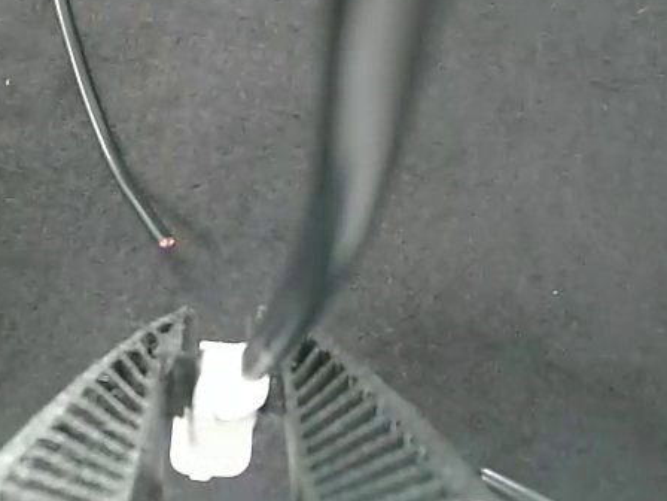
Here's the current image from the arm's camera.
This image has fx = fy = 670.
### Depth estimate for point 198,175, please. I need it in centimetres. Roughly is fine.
The camera is 21 centimetres from point 198,175.

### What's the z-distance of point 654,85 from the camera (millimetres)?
Roughly 228 millimetres from the viewpoint.

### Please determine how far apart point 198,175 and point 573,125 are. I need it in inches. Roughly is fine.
~5 inches

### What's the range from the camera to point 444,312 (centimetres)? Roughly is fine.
Somewhere near 21 centimetres.

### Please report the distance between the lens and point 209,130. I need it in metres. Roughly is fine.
Somewhere near 0.21 metres.

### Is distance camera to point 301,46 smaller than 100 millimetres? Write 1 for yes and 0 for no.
0

